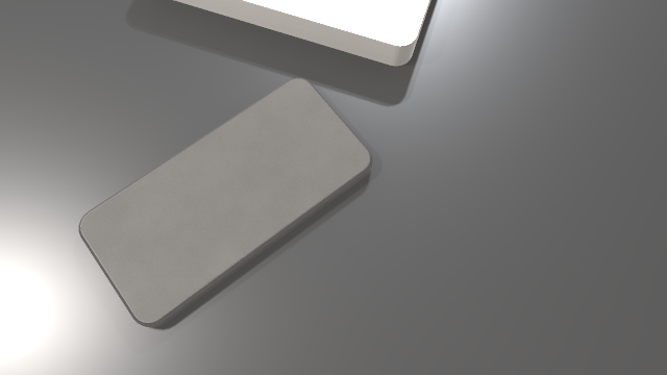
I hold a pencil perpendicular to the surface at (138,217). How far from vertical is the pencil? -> roughly 0°
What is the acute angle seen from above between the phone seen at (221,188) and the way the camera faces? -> roughly 50°
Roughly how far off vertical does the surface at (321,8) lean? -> roughly 90°
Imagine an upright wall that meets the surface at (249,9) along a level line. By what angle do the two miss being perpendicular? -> roughly 90°
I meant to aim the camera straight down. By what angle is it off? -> roughly 20°
